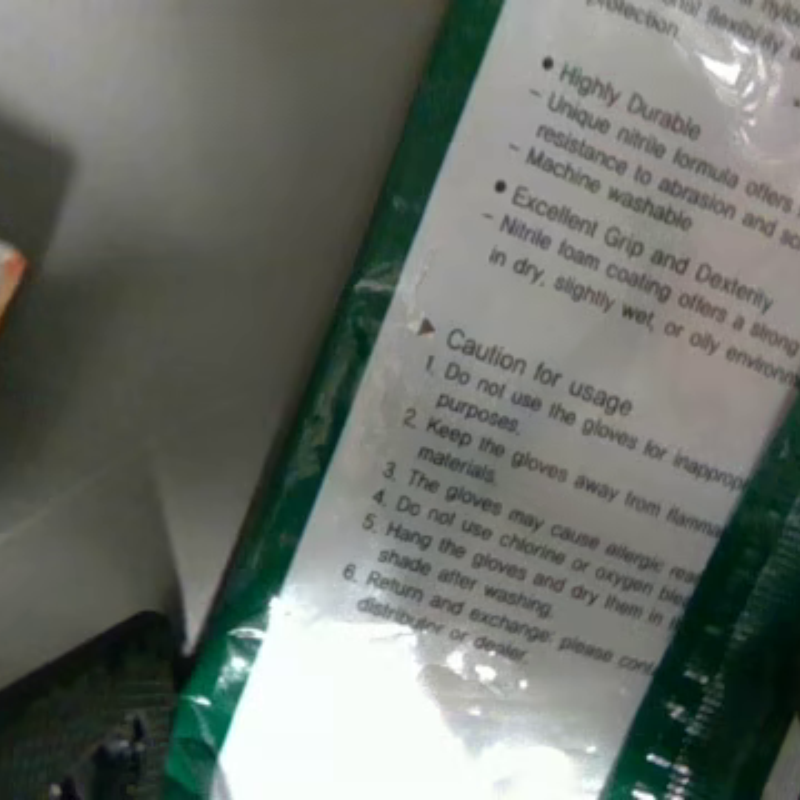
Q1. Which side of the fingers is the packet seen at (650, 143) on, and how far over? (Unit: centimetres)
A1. It comes to 2.2 centimetres to the right.

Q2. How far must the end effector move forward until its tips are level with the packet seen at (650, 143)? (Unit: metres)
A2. Estimated 0.023 metres.

